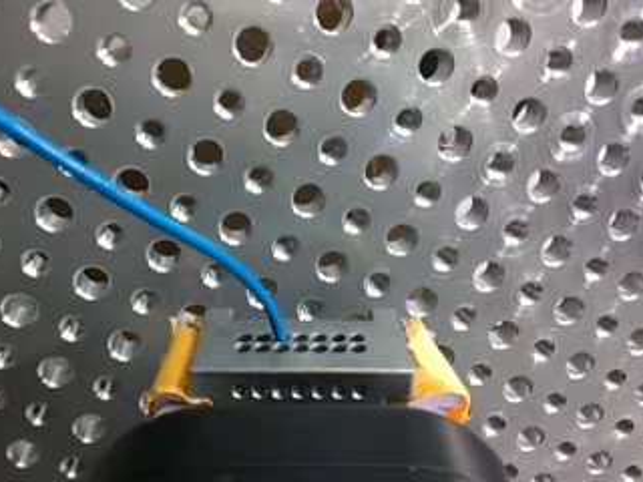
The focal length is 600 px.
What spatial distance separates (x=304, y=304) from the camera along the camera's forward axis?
17.1cm

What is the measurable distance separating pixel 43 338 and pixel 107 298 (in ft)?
0.07

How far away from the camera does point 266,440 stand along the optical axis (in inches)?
3.05

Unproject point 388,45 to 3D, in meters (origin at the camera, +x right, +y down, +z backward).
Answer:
(0.016, -0.048, -0.152)

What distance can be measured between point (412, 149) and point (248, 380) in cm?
7.8

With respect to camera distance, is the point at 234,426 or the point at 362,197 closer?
the point at 234,426

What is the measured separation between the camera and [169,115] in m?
0.14

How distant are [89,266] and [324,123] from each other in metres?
0.07

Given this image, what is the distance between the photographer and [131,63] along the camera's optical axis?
0.14m

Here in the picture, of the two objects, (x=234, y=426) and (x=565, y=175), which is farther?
(x=565, y=175)

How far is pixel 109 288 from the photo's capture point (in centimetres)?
15.6

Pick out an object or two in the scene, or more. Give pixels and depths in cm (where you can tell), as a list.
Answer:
- dark connector [302, 362]: 11.0 cm
- blue cable [91, 179]

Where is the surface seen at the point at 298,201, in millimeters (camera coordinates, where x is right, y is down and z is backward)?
(-6, -11, -163)

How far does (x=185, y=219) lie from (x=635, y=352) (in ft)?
0.47

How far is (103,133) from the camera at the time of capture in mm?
143

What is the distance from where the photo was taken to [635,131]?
16.7 centimetres

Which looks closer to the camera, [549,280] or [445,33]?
[445,33]

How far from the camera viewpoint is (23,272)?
150mm
